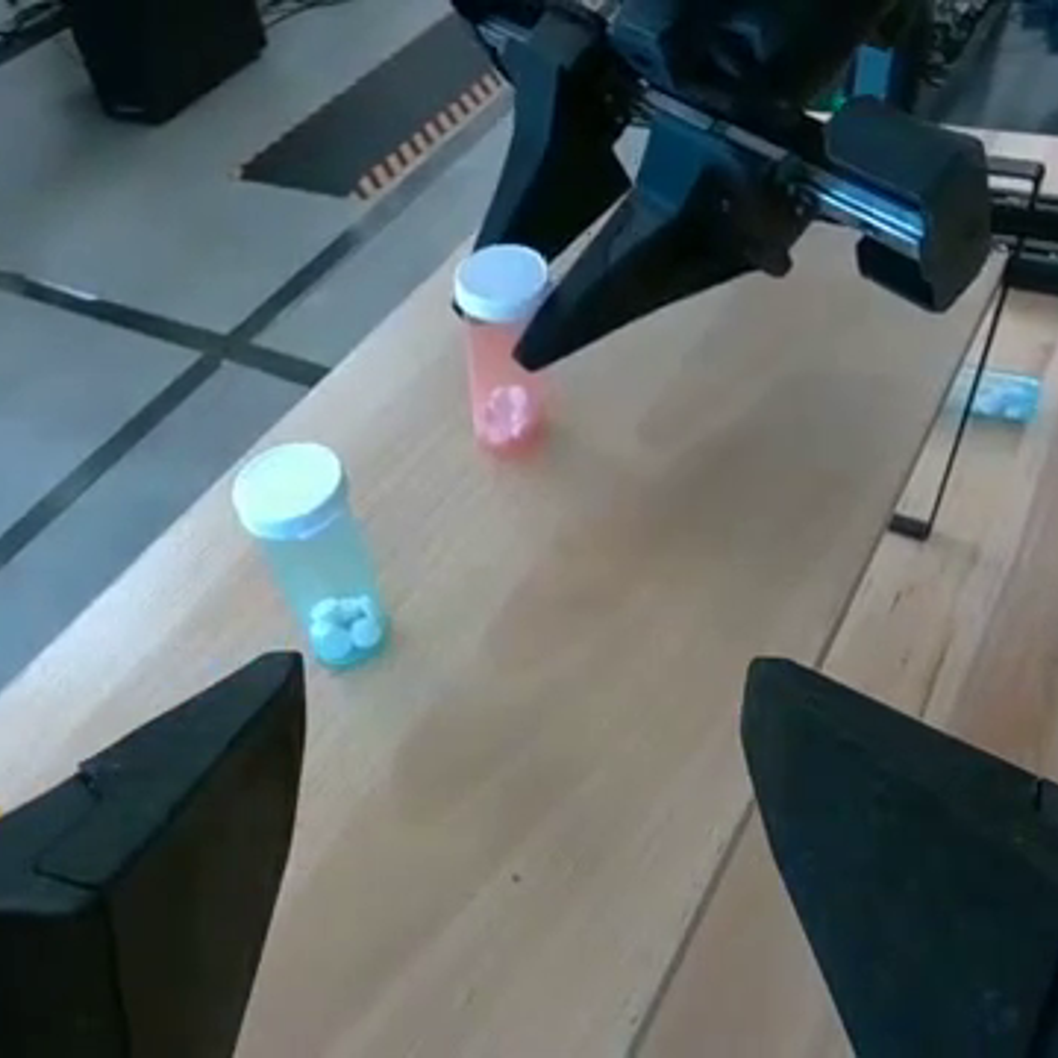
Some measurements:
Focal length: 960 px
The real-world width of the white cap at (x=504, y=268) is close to one inch.
